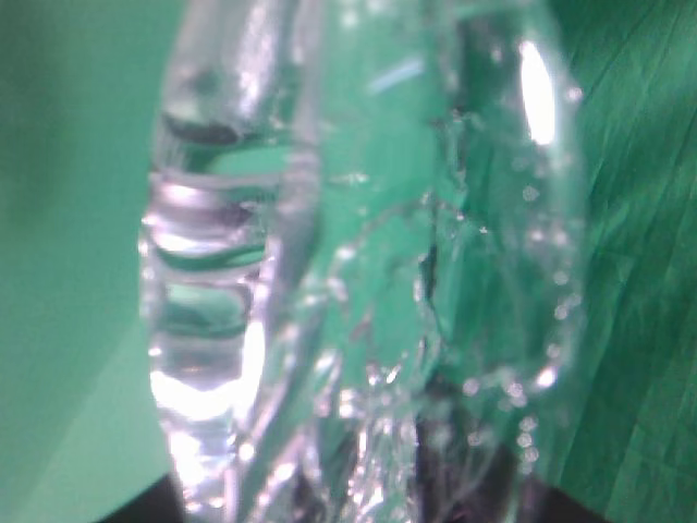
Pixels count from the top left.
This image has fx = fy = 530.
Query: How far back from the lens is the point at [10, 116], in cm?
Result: 13 cm
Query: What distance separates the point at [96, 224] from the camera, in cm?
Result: 17 cm
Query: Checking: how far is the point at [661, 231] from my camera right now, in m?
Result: 0.37 m
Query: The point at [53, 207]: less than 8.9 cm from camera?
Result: no
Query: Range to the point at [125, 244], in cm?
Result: 18 cm
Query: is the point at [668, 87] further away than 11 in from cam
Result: yes
